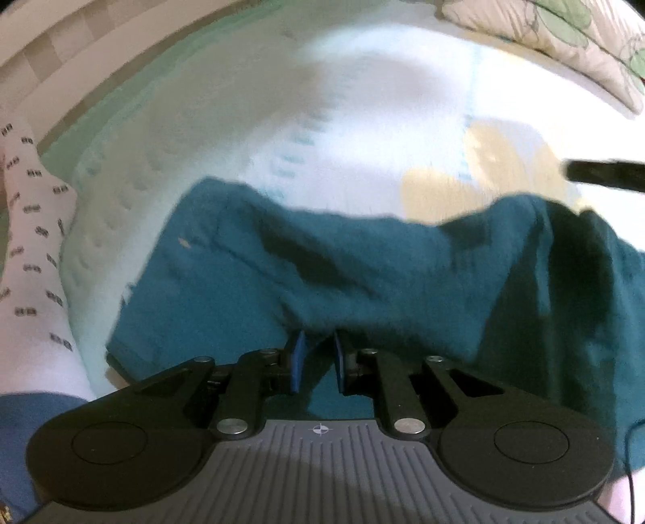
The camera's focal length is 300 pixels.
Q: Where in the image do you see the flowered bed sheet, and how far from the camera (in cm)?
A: (363,101), 30.8 centimetres
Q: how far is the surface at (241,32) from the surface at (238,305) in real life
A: 61.0 centimetres.
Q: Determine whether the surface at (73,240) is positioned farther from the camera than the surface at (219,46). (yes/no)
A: No.
